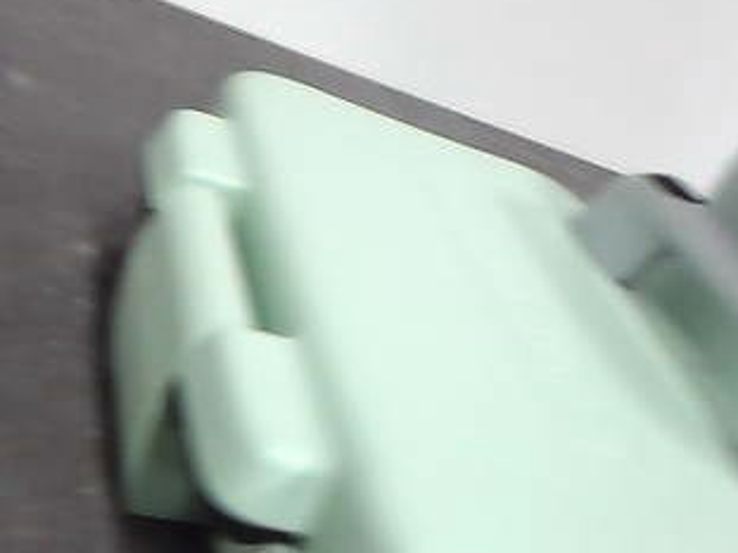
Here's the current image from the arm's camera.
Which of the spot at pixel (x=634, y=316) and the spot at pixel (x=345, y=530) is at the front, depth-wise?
the spot at pixel (x=345, y=530)
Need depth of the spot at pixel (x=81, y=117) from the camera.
around 51.2 centimeters
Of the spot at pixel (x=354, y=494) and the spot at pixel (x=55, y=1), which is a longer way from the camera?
the spot at pixel (x=55, y=1)
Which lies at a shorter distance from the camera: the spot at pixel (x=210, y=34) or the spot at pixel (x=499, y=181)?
the spot at pixel (x=499, y=181)
